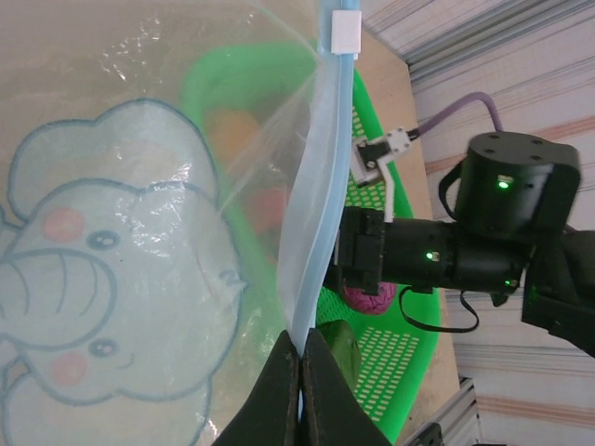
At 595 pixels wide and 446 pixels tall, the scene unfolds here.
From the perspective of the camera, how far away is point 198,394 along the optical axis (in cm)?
30.4

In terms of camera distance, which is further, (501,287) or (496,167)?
(501,287)

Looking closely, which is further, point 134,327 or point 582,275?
point 134,327

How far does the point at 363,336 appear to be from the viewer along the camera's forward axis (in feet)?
1.536

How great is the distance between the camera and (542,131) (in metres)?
0.703

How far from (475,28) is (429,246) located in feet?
2.331

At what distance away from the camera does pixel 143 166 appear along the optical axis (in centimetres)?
29.8

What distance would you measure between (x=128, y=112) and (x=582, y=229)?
30.01 inches

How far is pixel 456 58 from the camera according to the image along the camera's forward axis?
0.810m

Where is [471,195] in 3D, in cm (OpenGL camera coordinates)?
(12.5, 1.8, -25.4)

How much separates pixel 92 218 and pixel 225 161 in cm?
12.6

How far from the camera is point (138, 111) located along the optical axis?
30.7 centimetres

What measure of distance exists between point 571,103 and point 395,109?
0.322m

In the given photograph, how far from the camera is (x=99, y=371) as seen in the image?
25.6 cm

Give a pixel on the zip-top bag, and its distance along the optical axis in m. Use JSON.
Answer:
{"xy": [121, 260], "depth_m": 0.277}

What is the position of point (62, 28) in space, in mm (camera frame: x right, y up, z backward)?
(-179, 149, -278)

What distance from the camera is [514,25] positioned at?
0.732 m

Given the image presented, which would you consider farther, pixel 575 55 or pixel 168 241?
pixel 575 55
